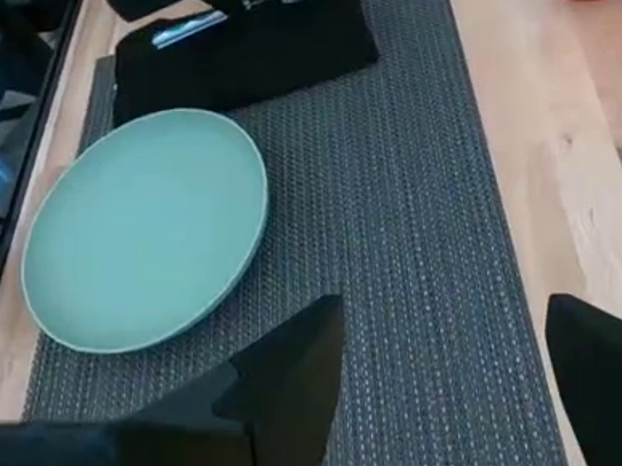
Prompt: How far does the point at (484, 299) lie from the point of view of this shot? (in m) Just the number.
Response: 0.320

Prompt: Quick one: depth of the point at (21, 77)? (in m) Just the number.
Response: 1.681

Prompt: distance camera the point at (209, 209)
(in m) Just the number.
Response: 0.418

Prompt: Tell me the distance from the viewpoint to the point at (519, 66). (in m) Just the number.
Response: 0.387

